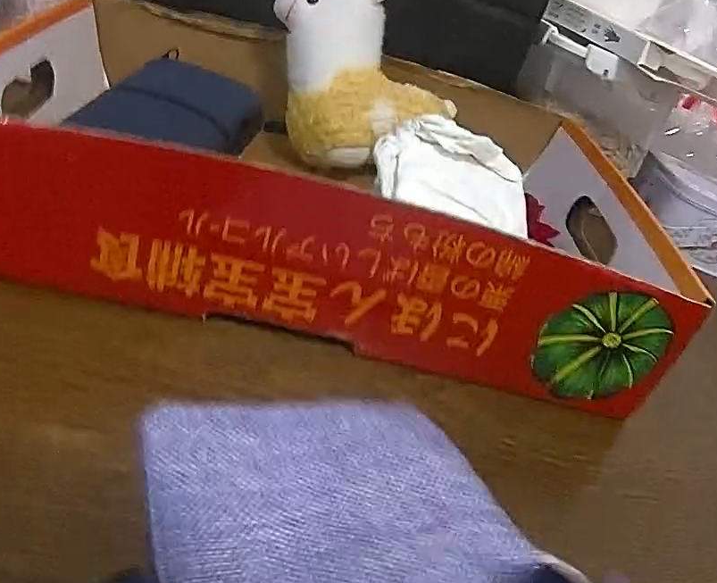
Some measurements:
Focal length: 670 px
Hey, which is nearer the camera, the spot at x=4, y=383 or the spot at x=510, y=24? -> The spot at x=4, y=383.
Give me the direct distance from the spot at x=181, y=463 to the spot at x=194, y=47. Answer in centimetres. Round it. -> 31 cm.
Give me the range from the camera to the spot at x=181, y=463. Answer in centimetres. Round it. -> 19 cm.
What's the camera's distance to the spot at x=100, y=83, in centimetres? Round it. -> 40 cm.
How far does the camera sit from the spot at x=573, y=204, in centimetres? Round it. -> 38 cm.
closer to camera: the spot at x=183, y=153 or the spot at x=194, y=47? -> The spot at x=183, y=153.
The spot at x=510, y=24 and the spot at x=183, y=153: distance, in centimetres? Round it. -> 29 cm.
